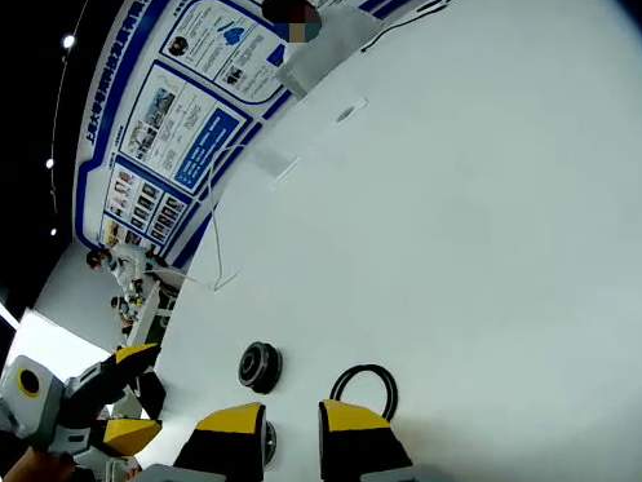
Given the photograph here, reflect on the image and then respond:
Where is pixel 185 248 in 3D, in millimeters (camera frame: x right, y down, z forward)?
(-1846, 72, 3420)

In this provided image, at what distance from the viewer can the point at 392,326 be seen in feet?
0.502

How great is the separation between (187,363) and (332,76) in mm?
885

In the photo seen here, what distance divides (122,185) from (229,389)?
3.313 metres

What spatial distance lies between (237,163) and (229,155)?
10.9cm

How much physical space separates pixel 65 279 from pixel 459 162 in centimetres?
491.1

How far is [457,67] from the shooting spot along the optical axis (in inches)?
9.89

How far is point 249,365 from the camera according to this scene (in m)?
0.211

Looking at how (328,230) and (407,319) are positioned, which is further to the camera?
(328,230)

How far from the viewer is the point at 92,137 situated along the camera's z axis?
2.028 meters

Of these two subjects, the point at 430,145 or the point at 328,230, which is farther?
the point at 328,230

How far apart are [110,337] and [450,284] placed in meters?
4.530

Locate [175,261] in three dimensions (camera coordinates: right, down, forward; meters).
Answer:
(-2.138, 0.263, 3.613)

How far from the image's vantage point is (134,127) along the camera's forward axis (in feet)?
6.722

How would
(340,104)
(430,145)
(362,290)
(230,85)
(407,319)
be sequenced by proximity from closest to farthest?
(407,319) < (362,290) < (430,145) < (340,104) < (230,85)

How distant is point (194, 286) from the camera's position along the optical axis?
0.627 metres

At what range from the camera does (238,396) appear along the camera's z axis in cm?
22.7

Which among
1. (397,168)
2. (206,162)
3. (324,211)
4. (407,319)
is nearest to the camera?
(407,319)

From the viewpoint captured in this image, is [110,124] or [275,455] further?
[110,124]

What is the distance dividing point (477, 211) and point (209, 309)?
43.1cm

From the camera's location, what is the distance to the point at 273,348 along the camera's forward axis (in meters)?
0.214

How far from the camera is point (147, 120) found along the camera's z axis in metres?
2.024

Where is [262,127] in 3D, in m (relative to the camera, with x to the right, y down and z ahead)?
(-0.478, -1.000, 2.200)
